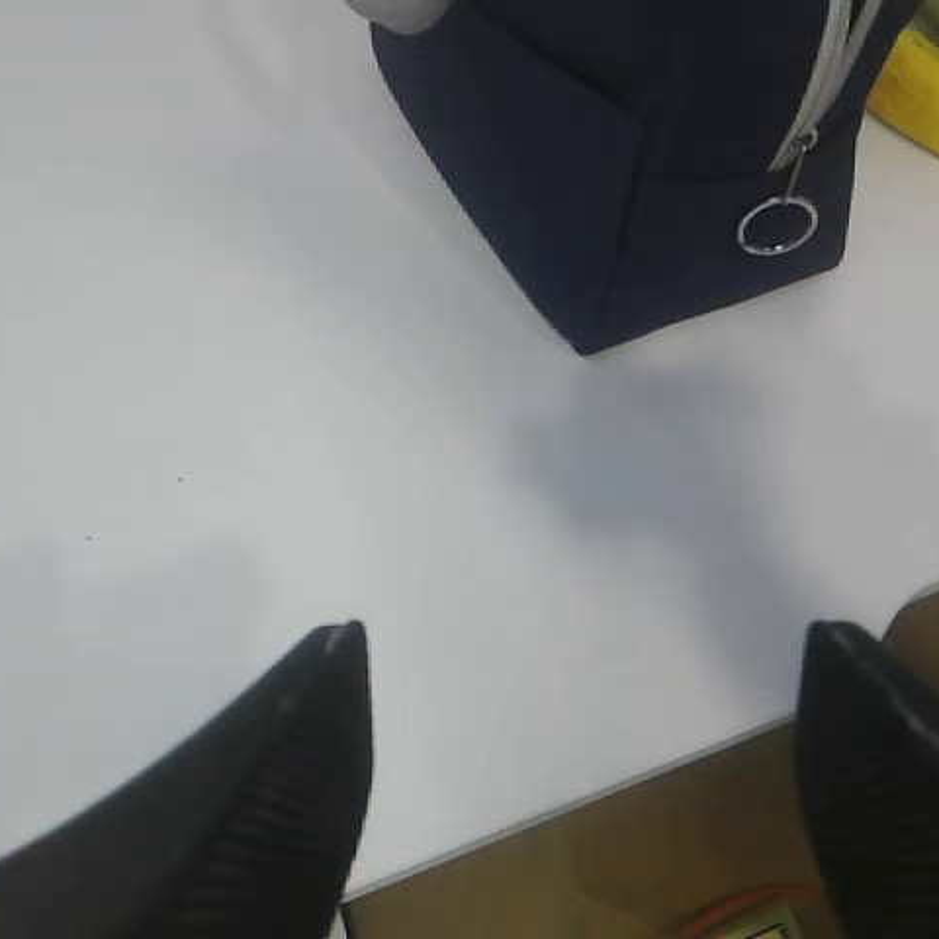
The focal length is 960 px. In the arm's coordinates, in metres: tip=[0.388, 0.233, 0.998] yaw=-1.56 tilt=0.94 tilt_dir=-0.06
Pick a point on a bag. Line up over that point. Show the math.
Bag: at (630, 155)
Where the gripper would land: (506, 912)
Offset right in the image ~ 0.026 m
Offset up in the image ~ 0.218 m
Image right, in the arm's axes = (cos(yaw), sin(yaw)) = (cos(-1.56), sin(-1.56)) = (0.011, -1.000)
Image up, in the arm's axes = (-sin(yaw), cos(yaw)) = (1.000, 0.011)
Move = offset right * image right + offset up * image up = 0.026 * (0.011, -1.000) + 0.218 * (1.000, 0.011) = (0.218, -0.024) m
Goal = tip + move = (0.388, 0.233) + (0.218, -0.024) = (0.606, 0.209) m
Length of the move = sqrt(0.218**2 + (-0.024)**2) = 0.219 m
Lined up to begin with (within 0.02 m)? 0.219 >= 0.02, so no
